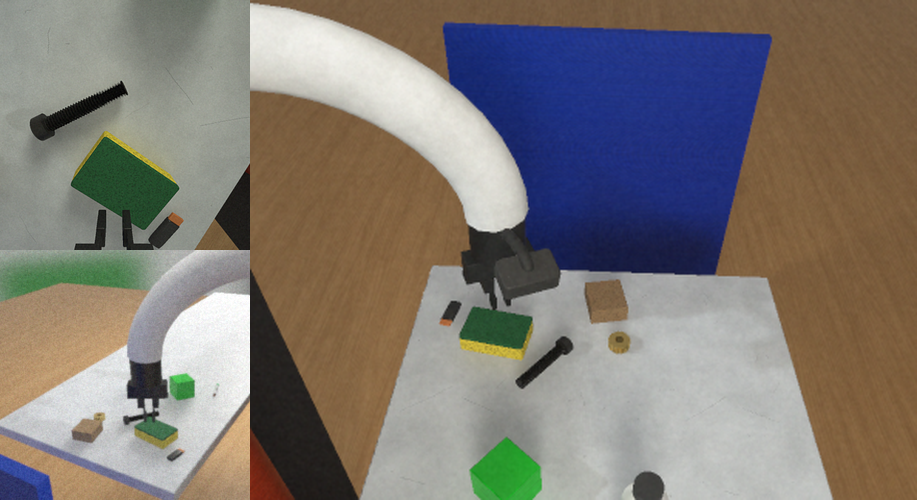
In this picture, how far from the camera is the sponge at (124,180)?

approximately 18.7 cm

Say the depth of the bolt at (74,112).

approximately 18.1 cm

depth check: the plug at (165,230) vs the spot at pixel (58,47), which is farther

the plug at (165,230)

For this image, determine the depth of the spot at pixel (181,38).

approximately 19.3 cm

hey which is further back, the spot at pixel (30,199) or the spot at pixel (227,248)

the spot at pixel (227,248)

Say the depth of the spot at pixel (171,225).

approximately 22.6 cm

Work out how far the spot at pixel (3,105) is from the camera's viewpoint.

approximately 19.2 cm

